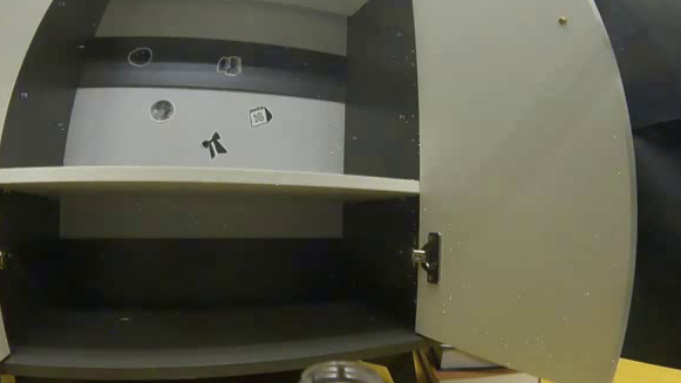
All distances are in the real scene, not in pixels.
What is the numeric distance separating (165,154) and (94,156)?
0.125 m

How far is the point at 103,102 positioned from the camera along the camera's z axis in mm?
527

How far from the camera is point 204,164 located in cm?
59.6

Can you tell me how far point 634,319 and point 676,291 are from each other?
0.717 feet

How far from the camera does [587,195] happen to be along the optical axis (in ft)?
0.769

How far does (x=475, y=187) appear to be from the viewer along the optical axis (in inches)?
13.78

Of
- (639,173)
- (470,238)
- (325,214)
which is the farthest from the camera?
(639,173)

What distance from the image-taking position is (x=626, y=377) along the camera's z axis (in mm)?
410

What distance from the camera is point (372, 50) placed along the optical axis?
597 mm

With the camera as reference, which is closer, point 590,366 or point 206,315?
point 590,366

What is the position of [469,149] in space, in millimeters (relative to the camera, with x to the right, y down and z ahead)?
(127, -51, 363)

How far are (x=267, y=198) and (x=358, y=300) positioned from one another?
22.4cm

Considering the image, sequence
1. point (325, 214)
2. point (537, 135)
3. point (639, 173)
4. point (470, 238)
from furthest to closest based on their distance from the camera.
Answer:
1. point (639, 173)
2. point (325, 214)
3. point (470, 238)
4. point (537, 135)

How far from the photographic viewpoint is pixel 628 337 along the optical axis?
2.408 feet

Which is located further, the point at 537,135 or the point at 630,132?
the point at 537,135

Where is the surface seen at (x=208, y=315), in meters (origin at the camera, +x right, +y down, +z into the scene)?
(-0.187, 0.190, 0.479)

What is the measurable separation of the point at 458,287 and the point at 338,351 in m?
0.145

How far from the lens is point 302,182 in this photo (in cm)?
36.5

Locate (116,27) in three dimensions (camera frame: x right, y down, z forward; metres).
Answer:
(-0.397, -0.354, 0.531)

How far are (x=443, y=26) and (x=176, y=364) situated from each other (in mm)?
508

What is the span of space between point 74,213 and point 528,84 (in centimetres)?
61.2

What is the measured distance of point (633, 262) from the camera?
19.8cm

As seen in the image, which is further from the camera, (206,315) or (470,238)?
(206,315)
